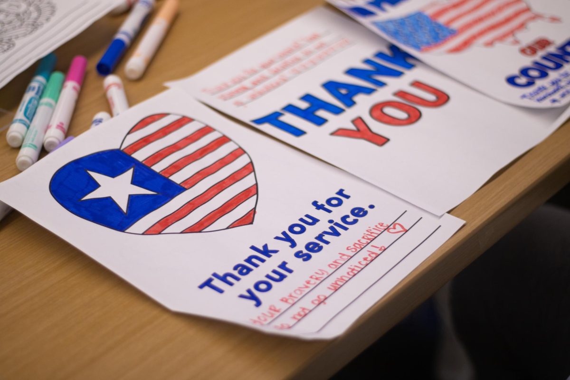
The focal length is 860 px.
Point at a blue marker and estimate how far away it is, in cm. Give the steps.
Position in the image: (29, 102)
Edge pixels: (10, 145), (51, 53)
Size in the image = sqrt((51 - 10)**2 + (145 - 53)**2) = 101 px
True size ~ 8.6 cm
Depth = focal length * true size / size in the image = 860 * 8.6 / 101 = 73.2 cm
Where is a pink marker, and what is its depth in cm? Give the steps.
Position in the image: (65, 104)
Edge pixels: (49, 151), (82, 55)
Size in the image = sqrt((82 - 49)**2 + (151 - 55)**2) = 102 px
True size ~ 8.6 cm
Depth = focal length * true size / size in the image = 860 * 8.6 / 102 = 72.5 cm
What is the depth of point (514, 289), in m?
0.760
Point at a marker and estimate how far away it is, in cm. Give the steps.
Position in the image: (40, 122)
Edge pixels: (22, 170), (59, 72)
Size in the image = sqrt((59 - 22)**2 + (170 - 72)**2) = 105 px
True size ~ 8.7 cm
Depth = focal length * true size / size in the image = 860 * 8.7 / 105 = 71.3 cm
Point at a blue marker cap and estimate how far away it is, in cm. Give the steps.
Position in the image: (111, 57)
Edge pixels: (99, 74), (122, 40)
Size in the image = sqrt((122 - 99)**2 + (74 - 40)**2) = 41 px
True size ~ 3.8 cm
Depth = focal length * true size / size in the image = 860 * 3.8 / 41 = 79.7 cm
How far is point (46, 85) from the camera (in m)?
0.764
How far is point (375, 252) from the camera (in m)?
0.600
